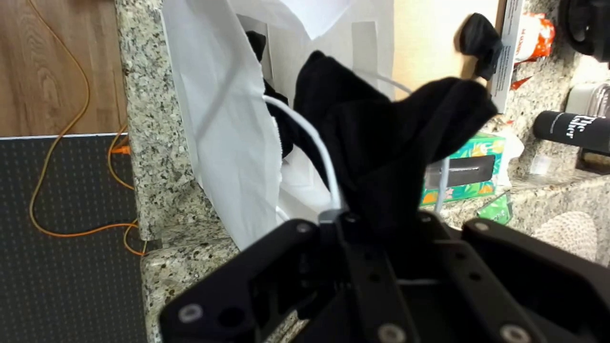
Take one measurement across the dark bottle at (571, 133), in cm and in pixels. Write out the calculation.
True span ≈ 6.9 cm
Edges: (570, 144), (574, 114)
Span in the image = √((574 − 570)² + (144 − 114)²) = 30 px
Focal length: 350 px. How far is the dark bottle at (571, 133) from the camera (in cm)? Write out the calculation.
Depth = focal length × true span ÷ span in the image = 350 × 6.9 ÷ 30 = 80.5 cm
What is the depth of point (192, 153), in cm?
51.8
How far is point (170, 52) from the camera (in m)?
0.465
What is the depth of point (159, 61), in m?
0.474
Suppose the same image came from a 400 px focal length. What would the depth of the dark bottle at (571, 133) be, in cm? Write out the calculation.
Depth = focal length × true span ÷ span in the image = 400 × 6.9 ÷ 30 = 92.0 cm
